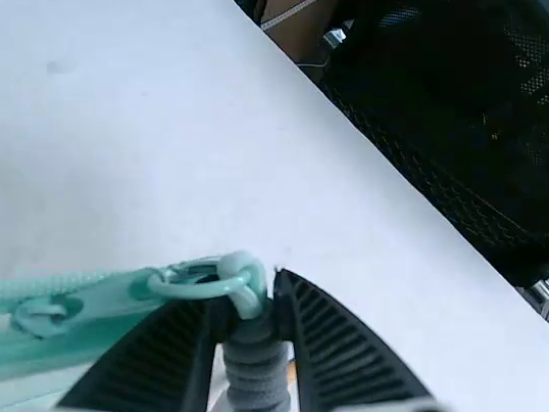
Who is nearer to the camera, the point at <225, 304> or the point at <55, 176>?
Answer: point at <225, 304>
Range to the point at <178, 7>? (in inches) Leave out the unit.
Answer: 18.5
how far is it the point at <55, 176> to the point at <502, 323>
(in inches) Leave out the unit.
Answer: 16.1
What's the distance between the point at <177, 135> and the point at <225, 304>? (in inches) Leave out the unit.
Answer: 11.6
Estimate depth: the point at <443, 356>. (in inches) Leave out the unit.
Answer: 15.3
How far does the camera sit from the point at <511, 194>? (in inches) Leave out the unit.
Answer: 22.6
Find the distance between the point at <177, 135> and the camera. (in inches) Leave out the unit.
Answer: 15.7
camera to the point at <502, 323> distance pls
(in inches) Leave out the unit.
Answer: 16.9
